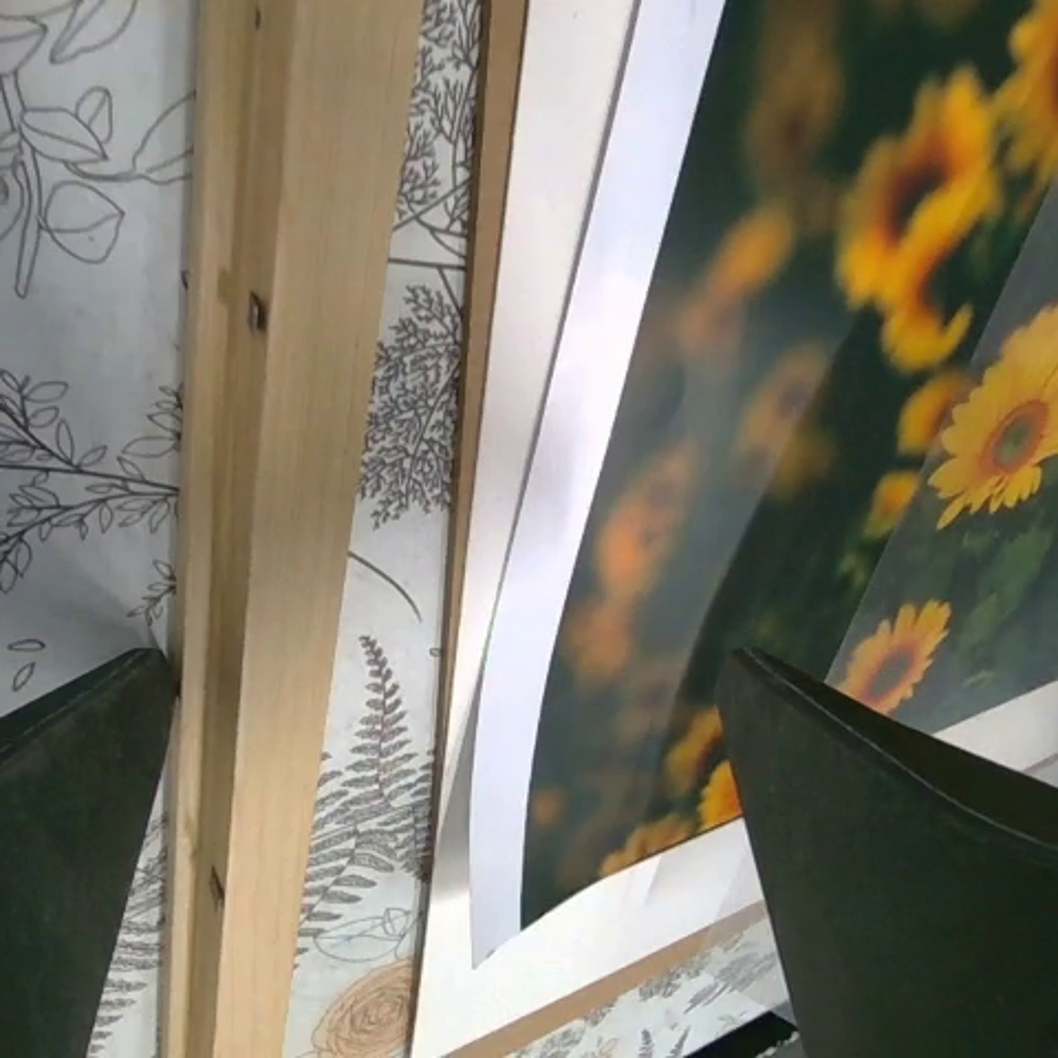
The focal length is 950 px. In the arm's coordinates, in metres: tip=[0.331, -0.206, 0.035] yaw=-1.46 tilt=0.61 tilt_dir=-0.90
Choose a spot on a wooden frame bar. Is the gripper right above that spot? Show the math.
Wooden frame bar: at (305, 65)
Where the gripper would land: (383, 585)
Error right in the image ≈ -0.012 m
Error up in the image ≈ 0.084 m
Image right, in the arm's axes = (cos(yaw), sin(yaw)) = (cos(-1.46), sin(-1.46)) = (0.111, -0.994)
Image up, in the arm's axes = (-sin(yaw), cos(yaw)) = (0.994, 0.111)
Move = error right × image right + error up × image up = -0.012 × (0.111, -0.994) + 0.084 × (0.994, 0.111) = (0.082, 0.021) m
New position = tip + move = (0.331, -0.206) + (0.082, 0.021) = (0.413, -0.185) m
Distance to move = √(0.082² + 0.021²) = 0.085 m
Lined up (within 0.02 m)? 0.085 ≥ 0.02, so no
